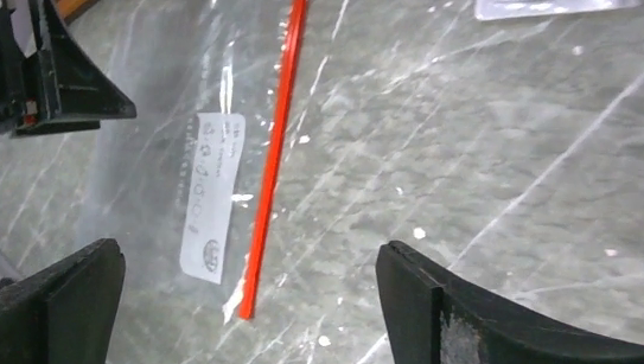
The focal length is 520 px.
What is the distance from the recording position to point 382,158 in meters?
0.34

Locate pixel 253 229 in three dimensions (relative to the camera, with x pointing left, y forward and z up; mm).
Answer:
(53, 388, -36)

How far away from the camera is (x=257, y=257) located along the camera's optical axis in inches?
14.85

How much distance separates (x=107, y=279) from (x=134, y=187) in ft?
1.22

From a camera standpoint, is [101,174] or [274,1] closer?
[274,1]

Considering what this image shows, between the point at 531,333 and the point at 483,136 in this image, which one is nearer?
the point at 531,333

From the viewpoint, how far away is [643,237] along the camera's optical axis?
10.17 inches

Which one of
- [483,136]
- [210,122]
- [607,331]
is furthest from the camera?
[210,122]

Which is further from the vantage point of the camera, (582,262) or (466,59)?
(466,59)

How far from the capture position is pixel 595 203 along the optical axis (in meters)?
0.27

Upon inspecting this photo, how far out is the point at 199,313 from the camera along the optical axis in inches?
15.82

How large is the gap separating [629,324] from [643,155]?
81 mm

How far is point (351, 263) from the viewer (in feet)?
1.11

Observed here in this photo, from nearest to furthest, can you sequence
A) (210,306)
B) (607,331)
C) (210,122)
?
1. (607,331)
2. (210,306)
3. (210,122)

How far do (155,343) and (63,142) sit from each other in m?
0.28

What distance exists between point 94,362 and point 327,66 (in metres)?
0.30

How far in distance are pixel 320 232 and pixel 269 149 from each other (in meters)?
0.08

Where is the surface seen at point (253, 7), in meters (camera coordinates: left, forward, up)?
(0.059, 0.434, 0.148)

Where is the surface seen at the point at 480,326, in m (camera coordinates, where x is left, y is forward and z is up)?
(-0.024, 0.083, -0.023)

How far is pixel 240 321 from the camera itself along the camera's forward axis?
379mm

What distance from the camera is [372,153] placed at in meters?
0.35

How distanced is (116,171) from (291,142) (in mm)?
216

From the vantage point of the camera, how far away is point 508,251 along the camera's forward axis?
0.29 m
